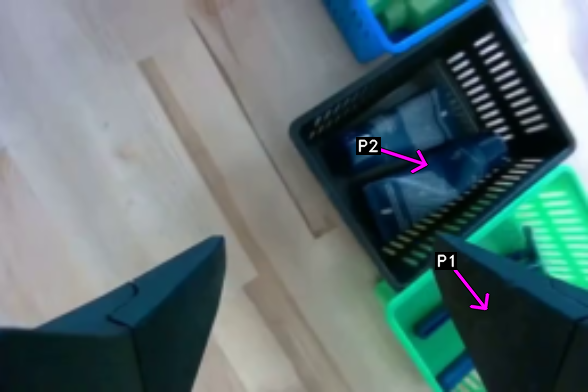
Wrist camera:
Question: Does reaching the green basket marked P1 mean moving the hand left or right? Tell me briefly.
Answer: Going by the photo, right.

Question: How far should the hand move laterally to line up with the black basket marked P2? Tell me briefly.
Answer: Something like 72 millimeters right.

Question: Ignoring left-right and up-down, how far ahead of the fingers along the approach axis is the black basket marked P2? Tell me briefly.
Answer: 137 millimeters from the fingertips.

